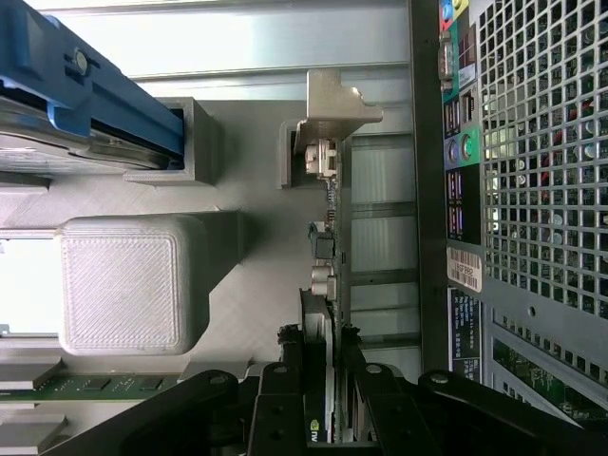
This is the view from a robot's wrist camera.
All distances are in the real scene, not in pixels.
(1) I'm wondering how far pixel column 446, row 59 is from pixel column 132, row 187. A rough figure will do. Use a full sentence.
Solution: Measured point to point, pixel column 132, row 187 and pixel column 446, row 59 are 18 centimetres apart.
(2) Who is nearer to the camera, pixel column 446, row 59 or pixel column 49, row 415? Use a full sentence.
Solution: Between pixel column 446, row 59 and pixel column 49, row 415, the one closer to the camera is pixel column 446, row 59.
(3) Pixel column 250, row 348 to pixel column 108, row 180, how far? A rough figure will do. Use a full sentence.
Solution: The distance of pixel column 250, row 348 from pixel column 108, row 180 is about 13 centimetres.
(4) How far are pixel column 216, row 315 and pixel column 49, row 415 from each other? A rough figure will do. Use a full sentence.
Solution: The distance of pixel column 216, row 315 from pixel column 49, row 415 is about 12 centimetres.
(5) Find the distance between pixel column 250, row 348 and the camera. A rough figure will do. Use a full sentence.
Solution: Relative to the camera, pixel column 250, row 348 sits at a depth of 22 centimetres.
